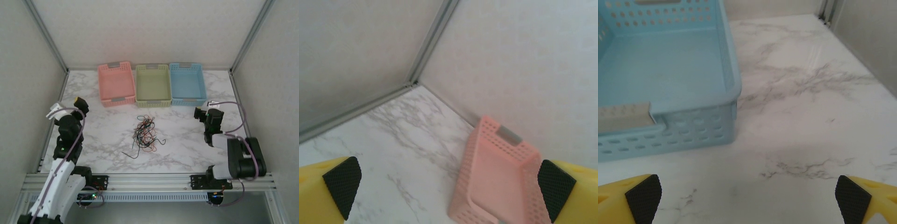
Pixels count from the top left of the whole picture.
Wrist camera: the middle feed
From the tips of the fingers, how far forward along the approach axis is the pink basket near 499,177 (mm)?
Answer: Approximately 276 millimetres
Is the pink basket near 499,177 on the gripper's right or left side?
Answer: Right
